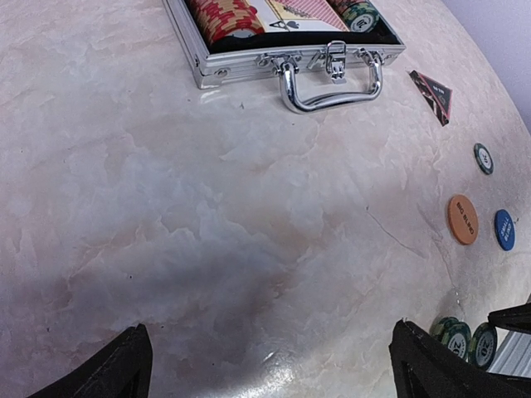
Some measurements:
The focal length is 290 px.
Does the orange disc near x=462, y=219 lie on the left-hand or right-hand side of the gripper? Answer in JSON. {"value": "right"}
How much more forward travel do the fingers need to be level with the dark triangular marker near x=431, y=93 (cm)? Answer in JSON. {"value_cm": 23.0}
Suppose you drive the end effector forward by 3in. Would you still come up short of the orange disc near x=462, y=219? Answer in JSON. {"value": true}
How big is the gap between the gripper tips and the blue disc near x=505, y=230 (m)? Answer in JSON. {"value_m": 0.319}
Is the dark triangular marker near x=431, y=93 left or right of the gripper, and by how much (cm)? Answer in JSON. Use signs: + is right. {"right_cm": 18.0}
